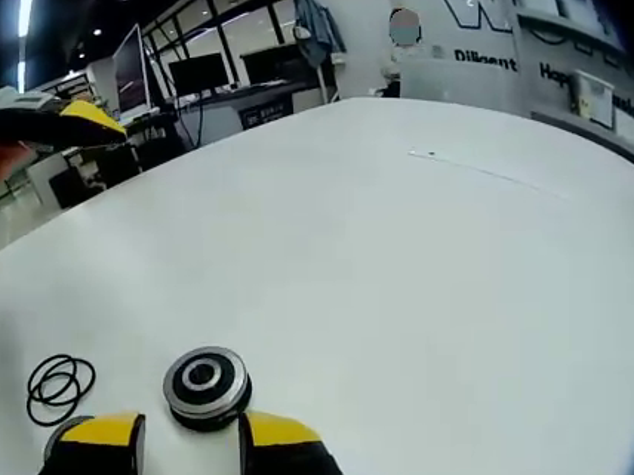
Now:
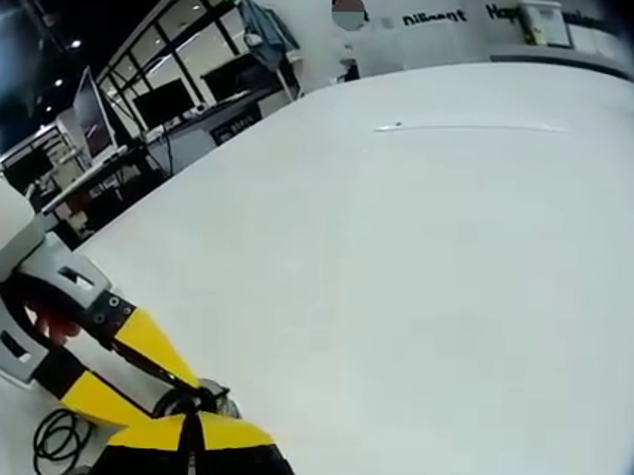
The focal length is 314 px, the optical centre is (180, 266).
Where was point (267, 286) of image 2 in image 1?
[285, 274]
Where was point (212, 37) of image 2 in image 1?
[260, 21]
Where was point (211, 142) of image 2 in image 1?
[238, 123]
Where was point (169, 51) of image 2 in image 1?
[215, 24]
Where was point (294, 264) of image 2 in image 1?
[313, 260]
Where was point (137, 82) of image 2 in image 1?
[175, 47]
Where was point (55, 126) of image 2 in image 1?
[84, 74]
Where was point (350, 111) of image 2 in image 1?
[386, 128]
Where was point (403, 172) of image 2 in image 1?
[428, 200]
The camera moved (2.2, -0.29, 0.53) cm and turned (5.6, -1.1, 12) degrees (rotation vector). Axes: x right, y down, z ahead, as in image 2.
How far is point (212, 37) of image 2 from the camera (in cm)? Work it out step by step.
Same point in image 1: (260, 21)
Lens distortion: too large to triangulate
Depth ≈ 304.7 cm
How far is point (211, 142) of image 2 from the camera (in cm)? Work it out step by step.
Same point in image 1: (238, 123)
Lens distortion: too large to triangulate
Depth ≈ 209.5 cm
